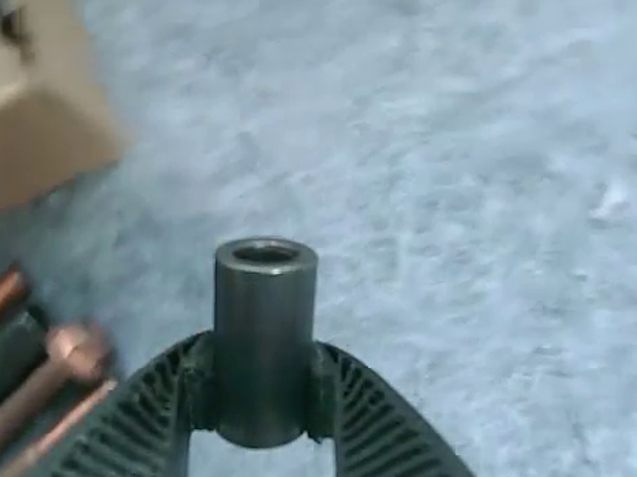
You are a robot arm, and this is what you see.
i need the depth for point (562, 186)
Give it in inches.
7 in
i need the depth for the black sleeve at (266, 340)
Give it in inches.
4 in
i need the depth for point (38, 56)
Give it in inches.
6 in
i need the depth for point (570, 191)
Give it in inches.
7 in
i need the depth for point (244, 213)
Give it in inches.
7 in
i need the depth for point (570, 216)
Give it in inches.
7 in
